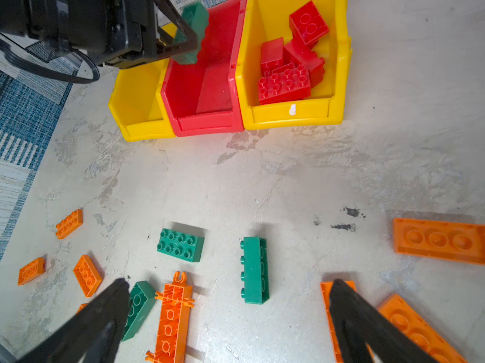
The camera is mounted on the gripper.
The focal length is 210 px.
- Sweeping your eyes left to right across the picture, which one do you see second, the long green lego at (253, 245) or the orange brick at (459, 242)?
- The orange brick
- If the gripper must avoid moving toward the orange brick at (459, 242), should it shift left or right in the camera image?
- Left
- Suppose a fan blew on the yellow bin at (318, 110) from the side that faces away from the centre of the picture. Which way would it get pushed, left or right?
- Left
